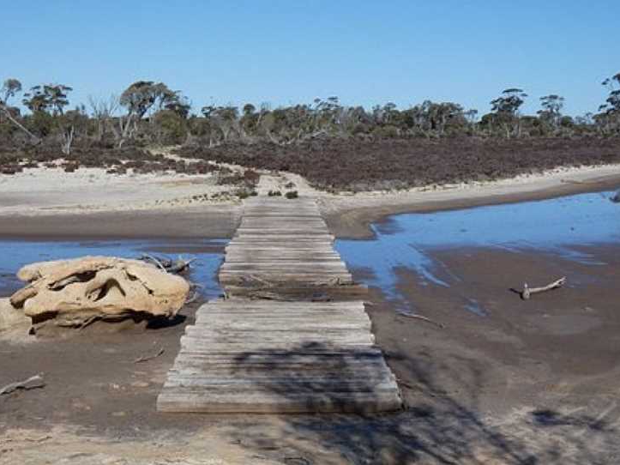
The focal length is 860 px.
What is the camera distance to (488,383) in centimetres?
757

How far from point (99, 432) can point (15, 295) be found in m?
3.76

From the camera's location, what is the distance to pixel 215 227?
1816 centimetres

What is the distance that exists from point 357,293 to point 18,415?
5.49m

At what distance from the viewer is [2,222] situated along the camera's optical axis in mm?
18963

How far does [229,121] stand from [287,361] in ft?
201

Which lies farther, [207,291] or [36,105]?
[36,105]

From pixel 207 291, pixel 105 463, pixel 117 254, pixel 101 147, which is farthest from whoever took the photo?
pixel 101 147

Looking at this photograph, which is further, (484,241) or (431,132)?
(431,132)

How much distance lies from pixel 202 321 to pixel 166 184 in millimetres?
18395

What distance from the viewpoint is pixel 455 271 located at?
1359 centimetres

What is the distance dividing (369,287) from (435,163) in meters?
27.5

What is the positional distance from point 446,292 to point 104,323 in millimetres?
4899

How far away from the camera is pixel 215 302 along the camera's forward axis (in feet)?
32.8

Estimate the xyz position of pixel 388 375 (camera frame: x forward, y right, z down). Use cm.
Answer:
(708, 65, 118)

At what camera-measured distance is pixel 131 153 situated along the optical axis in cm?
4121

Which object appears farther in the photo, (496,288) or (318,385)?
(496,288)

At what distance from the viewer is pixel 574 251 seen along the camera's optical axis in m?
15.7

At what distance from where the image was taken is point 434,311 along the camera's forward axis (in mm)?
10606

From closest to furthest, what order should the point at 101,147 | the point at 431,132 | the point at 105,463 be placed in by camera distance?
the point at 105,463, the point at 101,147, the point at 431,132

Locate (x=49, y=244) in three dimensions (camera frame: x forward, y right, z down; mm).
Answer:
(16080, -4913, 234)

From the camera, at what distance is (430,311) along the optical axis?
10605mm

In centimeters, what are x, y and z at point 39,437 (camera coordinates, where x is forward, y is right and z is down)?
(578, -183, 139)
